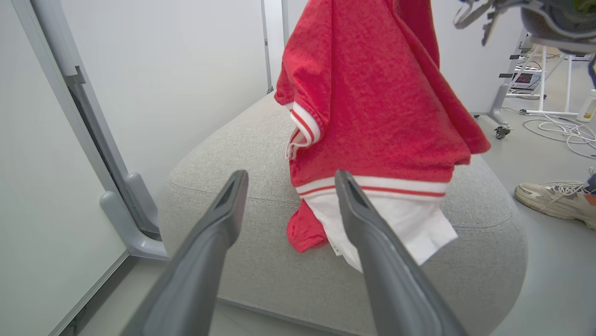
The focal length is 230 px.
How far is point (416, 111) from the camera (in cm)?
17.7
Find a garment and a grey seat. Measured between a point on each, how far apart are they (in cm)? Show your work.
Garment: pixel (388, 129), depth ≈ 18.7 cm
Grey seat: pixel (303, 287), depth ≈ 32.5 cm
Offset in the image plane ≈ 21.8 cm
Depth offset = 32.5 − 18.7 = 13.8 cm
Distance = √(offset in the image plane² + depth offset²) = √(21.8² + 13.8²) = 25.8 cm
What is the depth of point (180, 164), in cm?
40.4
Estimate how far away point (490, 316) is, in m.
0.265
